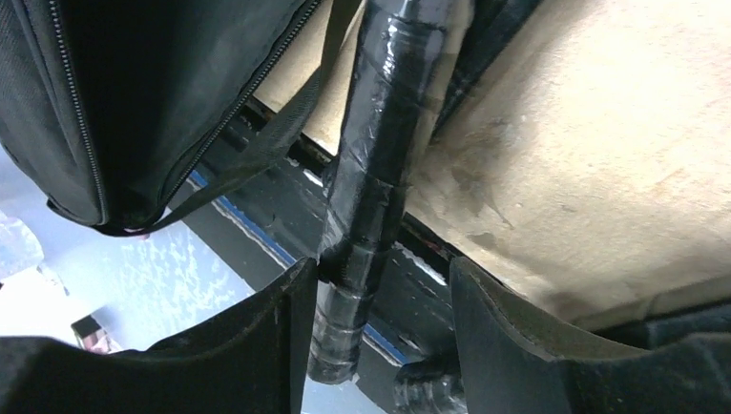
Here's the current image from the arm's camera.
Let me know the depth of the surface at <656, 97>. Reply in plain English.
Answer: The estimated depth of the surface at <656, 97> from the camera is 10.5cm.
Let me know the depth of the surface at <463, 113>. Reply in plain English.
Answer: The estimated depth of the surface at <463, 113> from the camera is 14.1cm.
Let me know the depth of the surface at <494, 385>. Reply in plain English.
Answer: The estimated depth of the surface at <494, 385> from the camera is 8.3cm.
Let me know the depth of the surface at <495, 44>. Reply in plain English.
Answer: The estimated depth of the surface at <495, 44> from the camera is 11.1cm.
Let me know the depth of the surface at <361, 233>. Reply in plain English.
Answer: The estimated depth of the surface at <361, 233> from the camera is 13.3cm.
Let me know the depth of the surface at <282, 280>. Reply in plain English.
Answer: The estimated depth of the surface at <282, 280> from the camera is 11.7cm.
